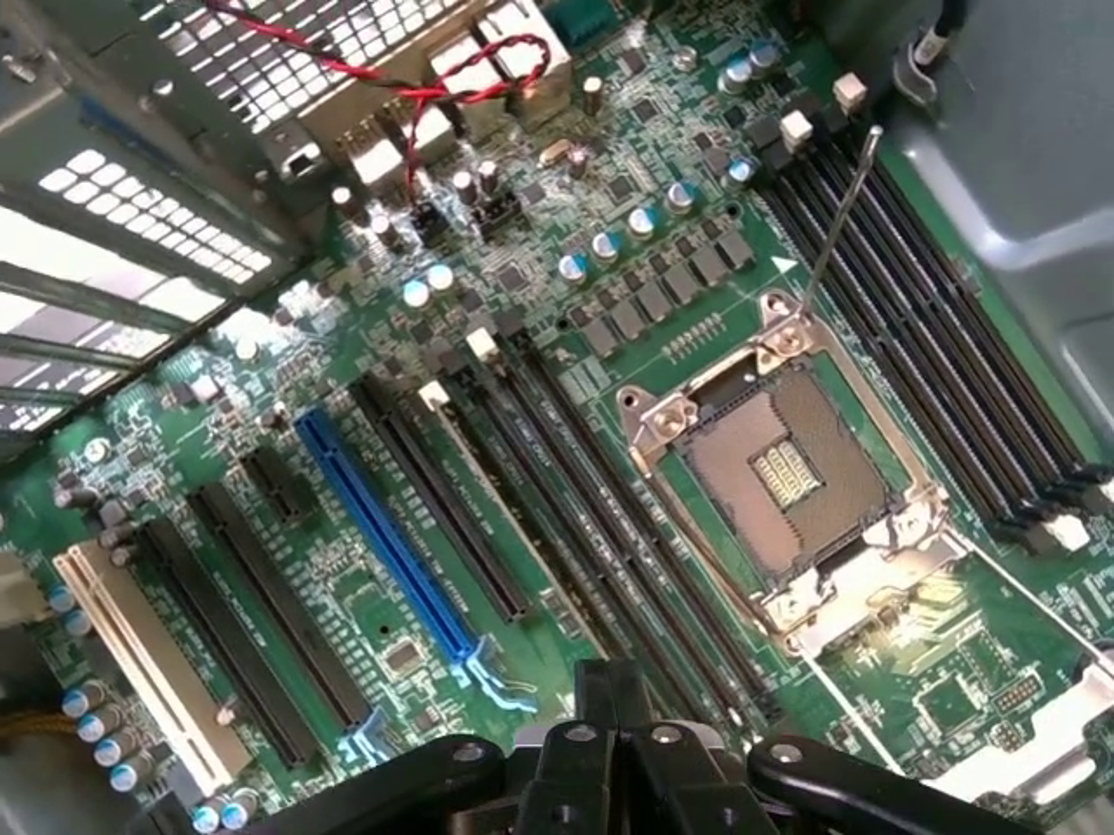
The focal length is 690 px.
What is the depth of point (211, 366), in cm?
22.2
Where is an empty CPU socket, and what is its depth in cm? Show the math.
Pixel: (794, 477)
Opposite edges: (736, 397), (837, 551)
Span in pixels = √((837 - 736)² + (551 - 397)²) = 184 px
Actual span ≈ 5.9 cm
Distance from the camera = focal length · actual span / span in pixels = 690 · 5.9 / 184 = 22.1 cm
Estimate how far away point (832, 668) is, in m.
0.220
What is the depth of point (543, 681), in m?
0.220
